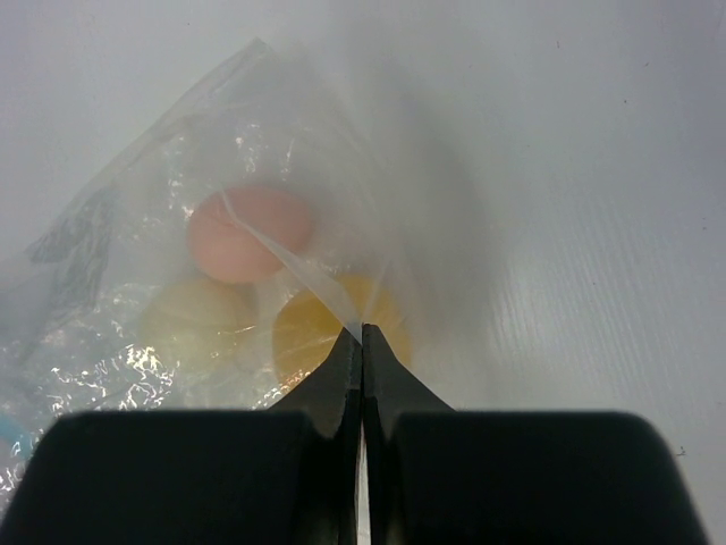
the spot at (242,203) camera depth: 233 millimeters.
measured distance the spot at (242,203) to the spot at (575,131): 167 millimeters.
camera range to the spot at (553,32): 201 millimeters.
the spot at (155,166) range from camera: 246 millimeters.
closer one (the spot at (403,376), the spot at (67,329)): The spot at (403,376).
